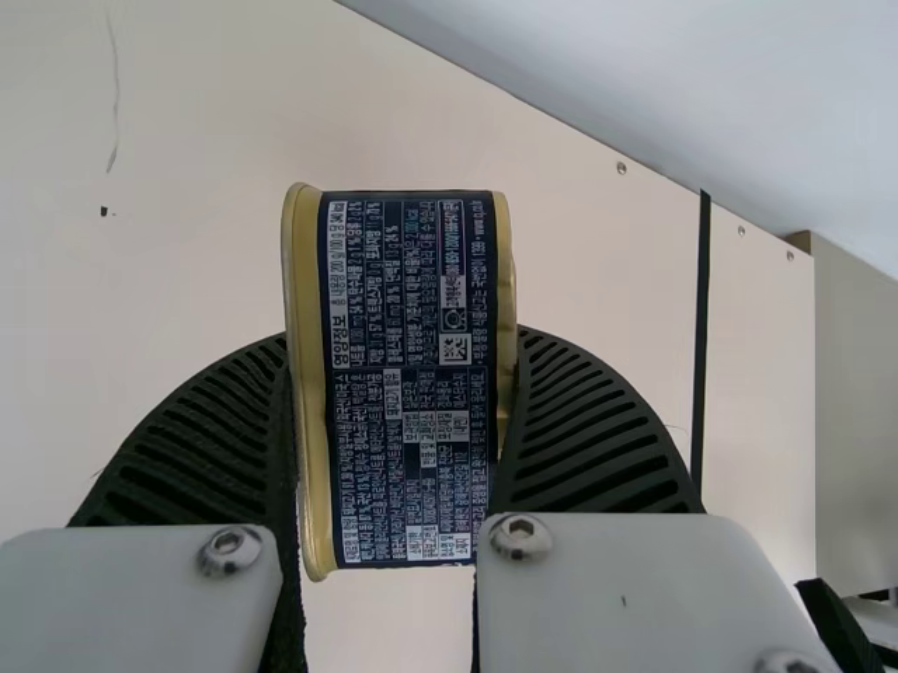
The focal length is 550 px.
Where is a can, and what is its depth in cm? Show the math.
Location: (407, 379)
Opposite edges: (392, 190), (417, 565)
Size in the image = sqrt((417 - 392)^2 + (565 - 190)^2) = 376 px
Real size: about 8.1 cm
Depth = focal length * real size / size in the image = 550 * 8.1 / 376 = 11.8 cm
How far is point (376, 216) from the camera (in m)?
0.112
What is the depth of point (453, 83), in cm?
51.9
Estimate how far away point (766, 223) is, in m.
0.851
